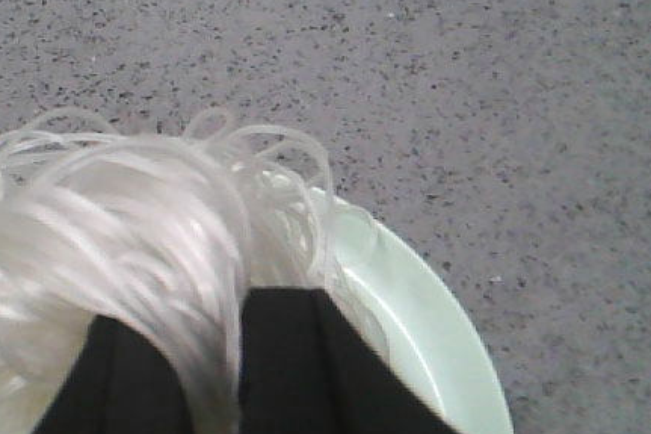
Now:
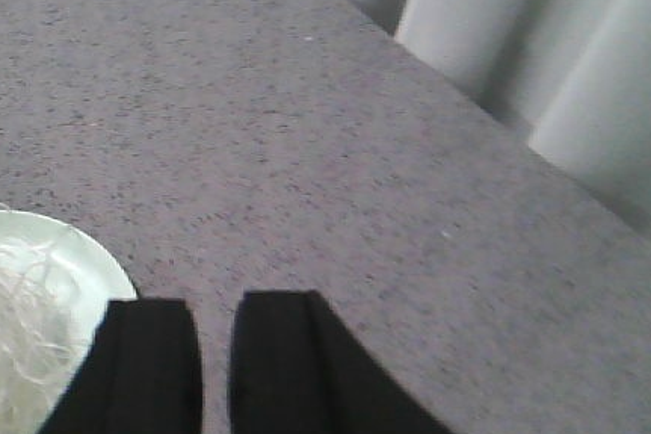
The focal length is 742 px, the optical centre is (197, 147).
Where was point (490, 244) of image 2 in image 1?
out of view
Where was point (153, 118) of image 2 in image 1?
[458, 24]
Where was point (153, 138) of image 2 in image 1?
[461, 56]
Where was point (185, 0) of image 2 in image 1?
out of view
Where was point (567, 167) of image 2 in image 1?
out of view
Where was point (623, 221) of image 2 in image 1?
out of view
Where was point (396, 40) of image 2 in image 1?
out of view
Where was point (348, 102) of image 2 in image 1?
out of view
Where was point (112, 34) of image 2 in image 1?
out of view
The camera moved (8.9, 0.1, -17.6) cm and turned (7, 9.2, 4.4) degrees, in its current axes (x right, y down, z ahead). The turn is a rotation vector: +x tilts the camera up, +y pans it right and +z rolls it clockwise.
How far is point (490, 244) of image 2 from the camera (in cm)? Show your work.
Match in image 1: out of view, so can't triangulate
Estimated depth: about 46.0 cm
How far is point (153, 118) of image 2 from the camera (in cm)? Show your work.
Match in image 1: (458, 24)
Lens distortion: small
Corrected for the turn = (458, 24) rotated by (-7, -9.2, -4.4) degrees = (322, 105)
Disparity in x = 322 - 153 = 169 px
Pixels from centre = 322 - 197 = 125 px
Depth = (focal length * move right - pixels from centre * move ahead) / disparity = (742 * 8.9 - 125 * (-17.6)) / 169 = (6603.8 - (-2200)) / 169 = 8803.8 / 169 = 52.1 cm
